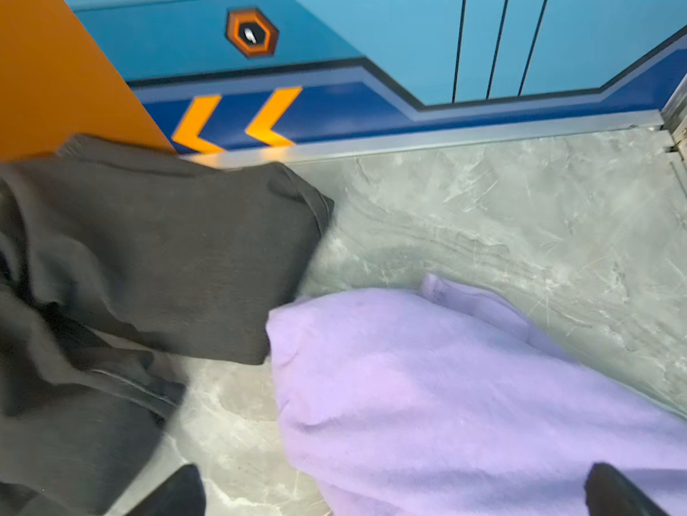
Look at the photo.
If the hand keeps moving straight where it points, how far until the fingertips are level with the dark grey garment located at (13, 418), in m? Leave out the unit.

0.124

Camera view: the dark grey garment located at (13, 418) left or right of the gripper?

left

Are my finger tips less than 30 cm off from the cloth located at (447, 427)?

yes

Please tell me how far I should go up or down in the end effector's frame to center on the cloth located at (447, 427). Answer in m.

0.111 down

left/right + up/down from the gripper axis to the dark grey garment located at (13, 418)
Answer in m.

0.248 to the left and 0.111 down

